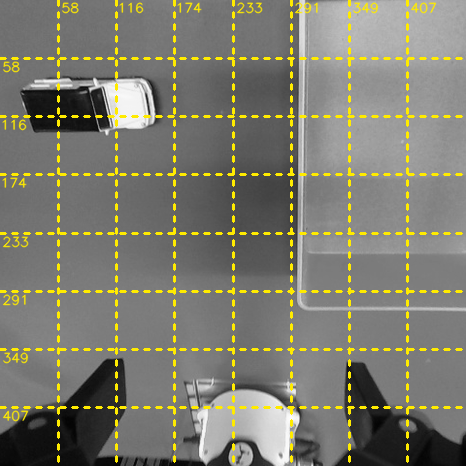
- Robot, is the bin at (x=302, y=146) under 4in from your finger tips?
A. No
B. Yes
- A
